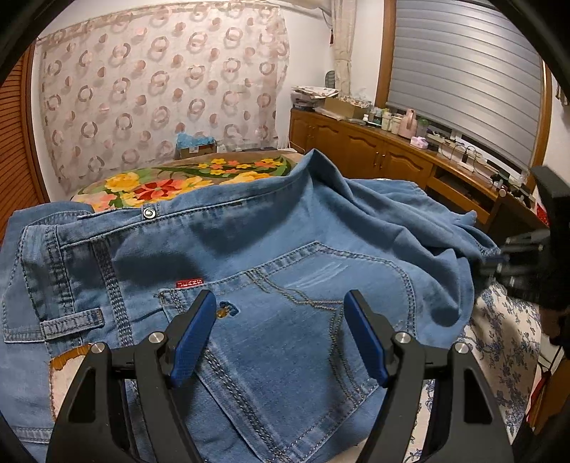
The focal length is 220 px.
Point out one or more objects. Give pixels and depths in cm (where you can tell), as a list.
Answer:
- floral blanket (171, 183): 89.1 cm
- waistband button (148, 213): 12.8 cm
- jeans (285, 256): 17.0 cm
- blue-flowered sheet (506, 331)

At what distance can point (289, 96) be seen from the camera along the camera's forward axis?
1807 mm

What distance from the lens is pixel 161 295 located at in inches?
4.80

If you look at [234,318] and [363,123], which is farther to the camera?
[363,123]

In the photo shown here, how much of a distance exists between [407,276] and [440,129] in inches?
68.92

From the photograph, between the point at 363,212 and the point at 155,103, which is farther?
the point at 155,103

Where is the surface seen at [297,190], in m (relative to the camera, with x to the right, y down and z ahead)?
(0.018, -0.049, 0.219)

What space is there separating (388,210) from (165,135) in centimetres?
180.9

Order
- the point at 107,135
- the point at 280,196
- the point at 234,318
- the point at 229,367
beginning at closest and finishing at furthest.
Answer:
the point at 229,367, the point at 234,318, the point at 280,196, the point at 107,135

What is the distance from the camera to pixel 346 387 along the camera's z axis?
97mm

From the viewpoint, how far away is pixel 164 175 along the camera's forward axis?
955 millimetres

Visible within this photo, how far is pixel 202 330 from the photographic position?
0.293 feet

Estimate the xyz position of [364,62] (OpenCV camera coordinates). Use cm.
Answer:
(76.8, -159.4, 139.8)

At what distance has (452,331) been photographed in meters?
0.12

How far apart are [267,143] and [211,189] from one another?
2.01 meters

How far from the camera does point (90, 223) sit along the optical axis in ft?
0.32

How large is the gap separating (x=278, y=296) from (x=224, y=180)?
0.92m

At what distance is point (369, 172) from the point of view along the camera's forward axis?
1.44m
